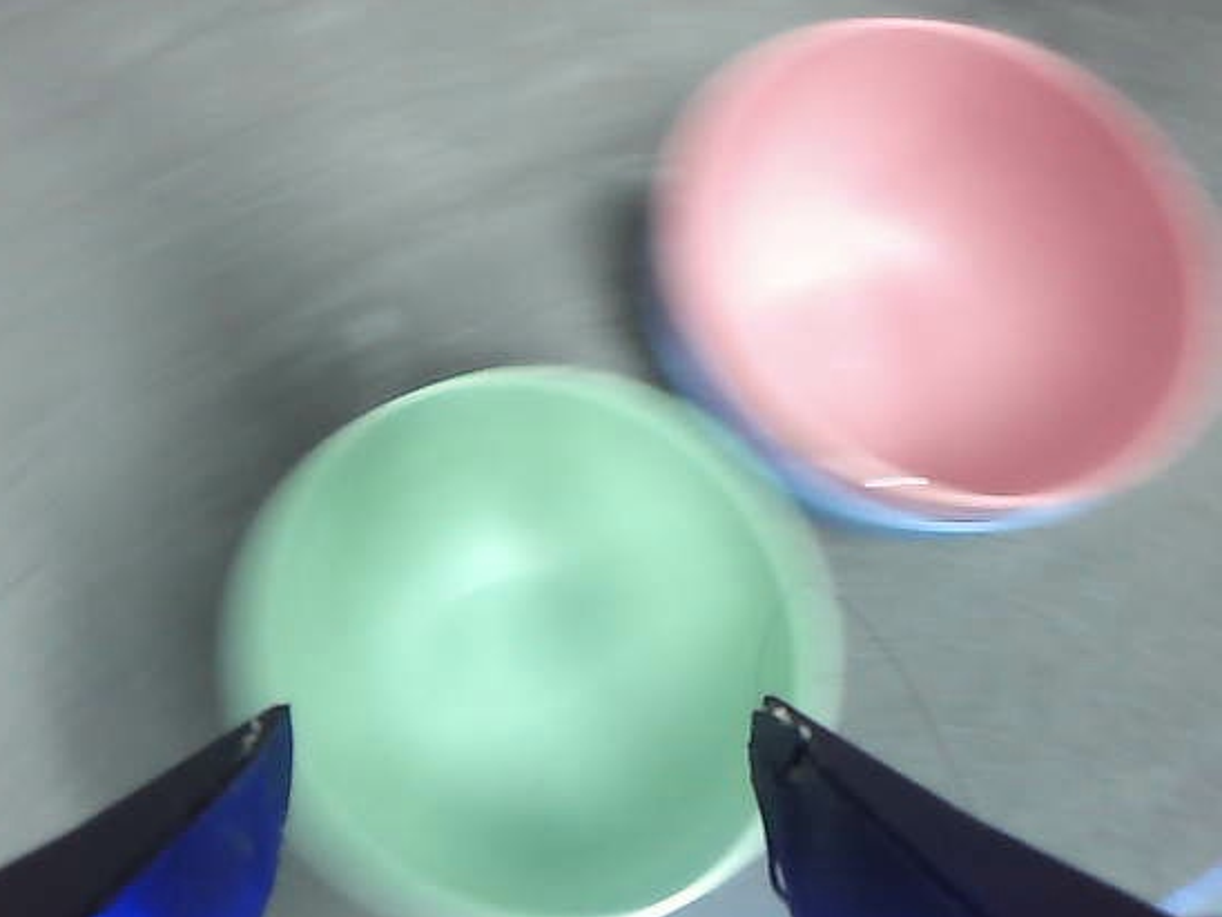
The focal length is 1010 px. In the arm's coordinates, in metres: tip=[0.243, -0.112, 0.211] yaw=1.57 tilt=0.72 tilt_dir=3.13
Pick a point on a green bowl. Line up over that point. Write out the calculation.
Green bowl: pixel (525, 596)
Spot straight below the gripper: (525, 859)
Offset right in the picture: about 0.001 m
Offset up in the picture: about 0.082 m
Picture right, in the arm's axes = (cos(yaw), sin(yaw)) = (cos(1.57), sin(1.57)) = (0.001, 1.000)
Picture up, in the arm's axes = (-sin(yaw), cos(yaw)) = (-1.000, 0.001)
Move = offset right * picture right + offset up * picture up = 0.001 * (0.001, 1.000) + 0.082 * (-1.000, 0.001) = (-0.082, 0.001) m
Goal = tip + move = (0.243, -0.112) + (-0.082, 0.001) = (0.161, -0.111) m
Distance to move = sqrt((-0.082)^2 + 0.001^2) = 0.082 m
Lined up already (within 0.02 m)? 0.082 >= 0.02, so no
